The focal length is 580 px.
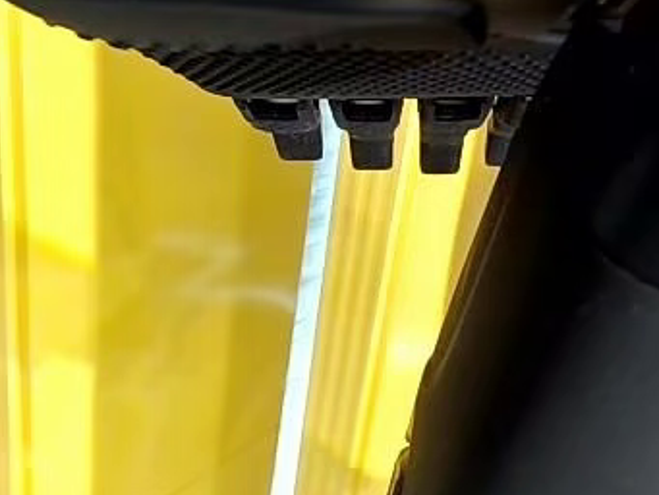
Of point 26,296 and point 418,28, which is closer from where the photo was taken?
point 418,28

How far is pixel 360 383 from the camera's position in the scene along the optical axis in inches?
15.11

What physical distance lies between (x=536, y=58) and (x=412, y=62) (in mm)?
18

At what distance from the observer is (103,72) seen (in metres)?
0.589

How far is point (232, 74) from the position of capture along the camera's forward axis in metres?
0.098

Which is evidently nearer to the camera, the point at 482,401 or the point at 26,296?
the point at 482,401

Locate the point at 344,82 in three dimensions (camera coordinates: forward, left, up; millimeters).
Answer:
(98, -3, 28)

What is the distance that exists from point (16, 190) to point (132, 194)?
11.5cm

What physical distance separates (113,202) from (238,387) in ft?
1.224

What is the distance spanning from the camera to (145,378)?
0.752 meters

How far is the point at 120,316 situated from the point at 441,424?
2.201 ft

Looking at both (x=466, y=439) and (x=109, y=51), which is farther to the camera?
(x=109, y=51)

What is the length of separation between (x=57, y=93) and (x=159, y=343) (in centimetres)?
32.0

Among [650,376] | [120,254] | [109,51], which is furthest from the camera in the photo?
[120,254]

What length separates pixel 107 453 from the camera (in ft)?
2.437

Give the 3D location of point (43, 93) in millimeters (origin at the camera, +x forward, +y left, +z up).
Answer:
(553, 249, 137)

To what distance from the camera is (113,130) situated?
2.017 ft

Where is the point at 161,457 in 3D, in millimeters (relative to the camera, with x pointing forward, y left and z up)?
(817, 212, -268)

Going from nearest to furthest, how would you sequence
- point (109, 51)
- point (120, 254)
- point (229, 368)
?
point (109, 51)
point (120, 254)
point (229, 368)

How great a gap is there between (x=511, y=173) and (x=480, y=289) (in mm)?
13

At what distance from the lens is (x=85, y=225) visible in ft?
2.053

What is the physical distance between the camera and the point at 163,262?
71.6cm

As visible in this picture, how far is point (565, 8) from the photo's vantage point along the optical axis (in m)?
0.050
